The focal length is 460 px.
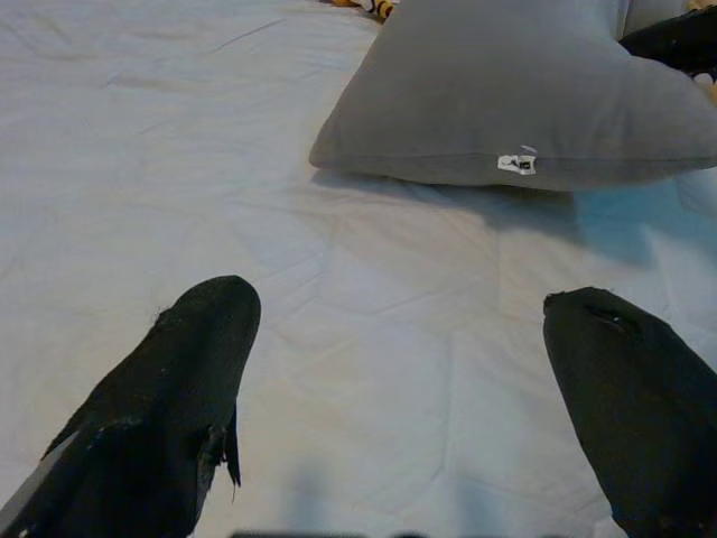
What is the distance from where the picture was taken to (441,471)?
246 mm

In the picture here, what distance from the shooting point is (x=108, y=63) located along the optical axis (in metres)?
0.543

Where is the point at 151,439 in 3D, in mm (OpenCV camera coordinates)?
(-27, 22, 60)

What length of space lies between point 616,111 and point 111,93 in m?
0.489

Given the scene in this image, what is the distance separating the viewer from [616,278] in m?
0.323

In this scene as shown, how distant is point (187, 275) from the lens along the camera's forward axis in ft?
1.068

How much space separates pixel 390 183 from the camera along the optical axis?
1.257 ft

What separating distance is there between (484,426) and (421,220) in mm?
161

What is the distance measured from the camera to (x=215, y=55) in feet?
1.791

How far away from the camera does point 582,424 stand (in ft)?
0.278

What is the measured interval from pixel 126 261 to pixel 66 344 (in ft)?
0.234

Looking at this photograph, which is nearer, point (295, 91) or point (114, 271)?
point (114, 271)

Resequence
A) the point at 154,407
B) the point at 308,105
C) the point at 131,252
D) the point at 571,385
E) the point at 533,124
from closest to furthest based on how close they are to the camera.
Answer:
the point at 154,407
the point at 571,385
the point at 533,124
the point at 131,252
the point at 308,105

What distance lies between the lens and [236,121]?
17.80 inches

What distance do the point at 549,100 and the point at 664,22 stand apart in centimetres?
7.8

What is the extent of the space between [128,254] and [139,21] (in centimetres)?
44.7

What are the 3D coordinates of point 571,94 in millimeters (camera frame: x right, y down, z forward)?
(124, -106, 271)

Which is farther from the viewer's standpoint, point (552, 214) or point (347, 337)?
point (552, 214)

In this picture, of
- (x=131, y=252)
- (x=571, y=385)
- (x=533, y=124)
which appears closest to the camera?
(x=571, y=385)

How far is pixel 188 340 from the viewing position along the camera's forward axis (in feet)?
0.239

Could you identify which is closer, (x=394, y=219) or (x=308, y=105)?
(x=394, y=219)

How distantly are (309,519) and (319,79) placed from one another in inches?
16.98

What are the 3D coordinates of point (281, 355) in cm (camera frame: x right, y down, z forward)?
(-4.9, 5.0, 28.3)
